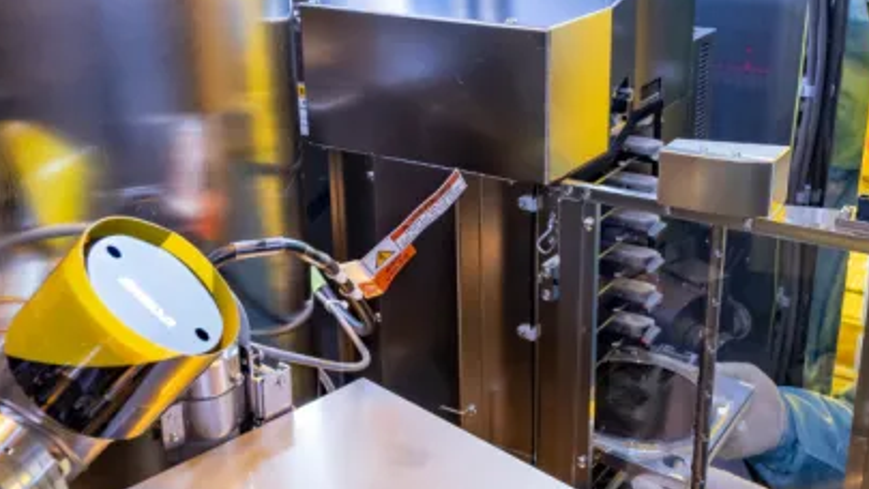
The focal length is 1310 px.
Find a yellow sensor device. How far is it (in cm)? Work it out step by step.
Location: (121, 329)
Edge pixels: (35, 404), (204, 256)
Span in the image = sqrt((204 - 35)**2 + (404 - 256)**2) = 225 px
True span ~ 12.5 cm
Depth = focal length * true span / span in the image = 1310 * 12.5 / 225 = 72.8 cm
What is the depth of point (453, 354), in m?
1.244
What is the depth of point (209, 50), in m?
0.962
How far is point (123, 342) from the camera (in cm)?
69.3
